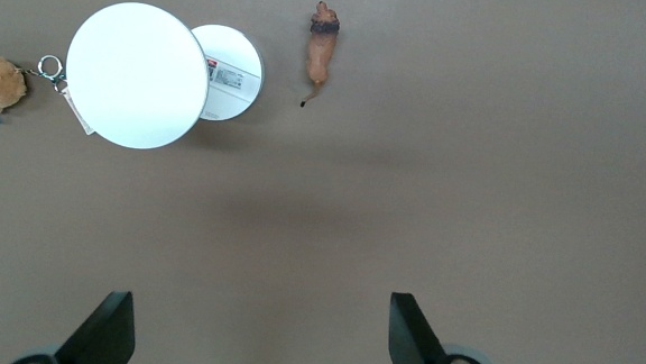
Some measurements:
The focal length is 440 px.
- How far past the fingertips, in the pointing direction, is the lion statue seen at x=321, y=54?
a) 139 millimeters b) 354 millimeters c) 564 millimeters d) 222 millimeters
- b) 354 millimeters
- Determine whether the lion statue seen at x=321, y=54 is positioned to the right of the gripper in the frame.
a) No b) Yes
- b) Yes
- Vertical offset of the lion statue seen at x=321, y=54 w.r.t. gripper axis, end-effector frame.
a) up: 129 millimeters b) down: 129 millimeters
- a) up: 129 millimeters
